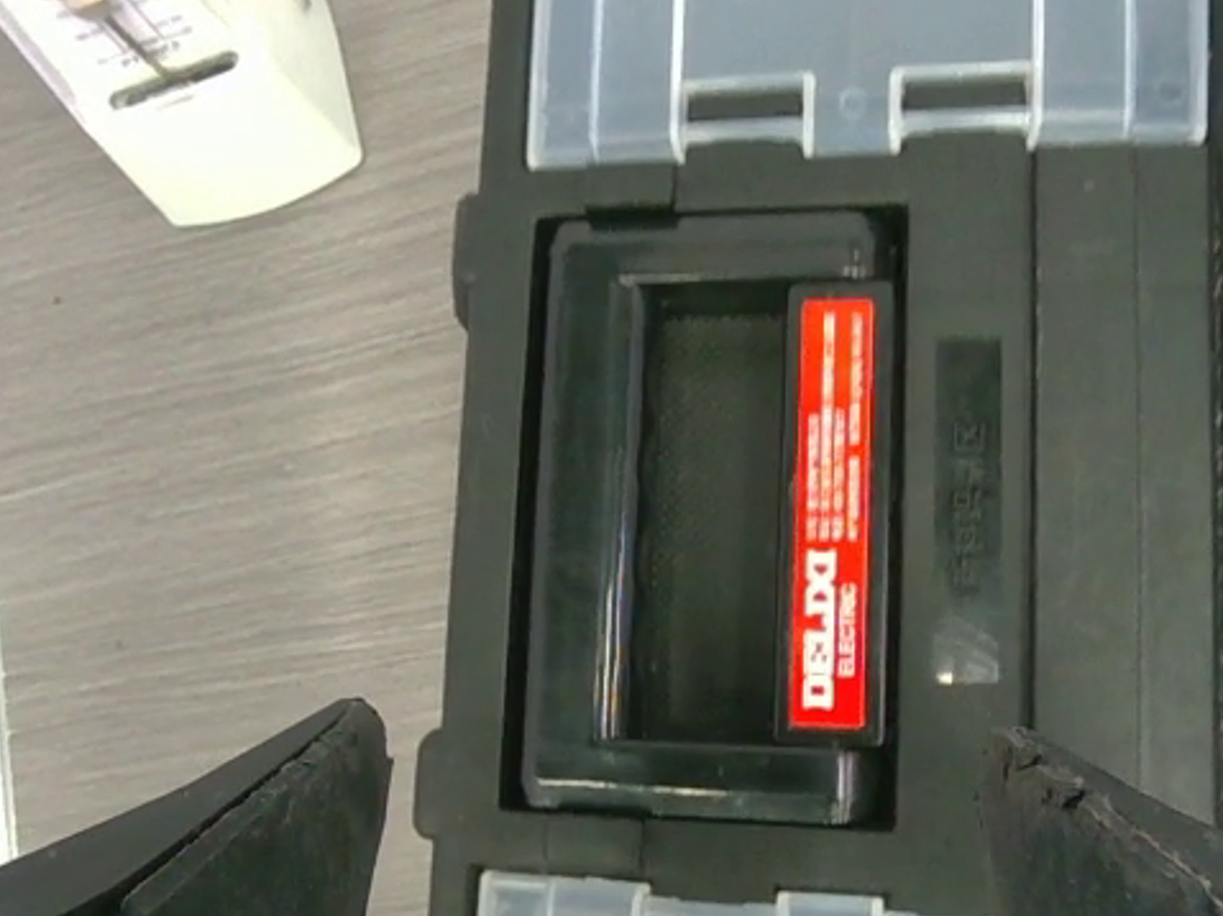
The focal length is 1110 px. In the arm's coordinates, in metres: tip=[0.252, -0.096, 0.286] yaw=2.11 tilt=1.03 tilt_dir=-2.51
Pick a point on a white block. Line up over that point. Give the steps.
White block: pixel (193, 80)
Going straight down, the gripper lands at: (735, 753)
Error right in the picture: about -0.222 m
Error up in the picture: about 0.259 m
Picture right, in the arm's axes = (cos(yaw), sin(yaw)) = (cos(2.11), sin(2.11)) = (-0.513, 0.858)
Picture up, in the arm's axes = (-sin(yaw), cos(yaw)) = (-0.858, -0.513)
Move = error right * picture right + error up * picture up = -0.222 * (-0.513, 0.858) + 0.259 * (-0.858, -0.513) = (-0.108, -0.323) m
Target = tip + move = (0.252, -0.096) + (-0.108, -0.323) = (0.144, -0.419) m
Length of the move = sqrt((-0.108)^2 + (-0.323)^2) = 0.341 m
Lined up to begin with (within 0.02 m)? 0.341 >= 0.02, so no
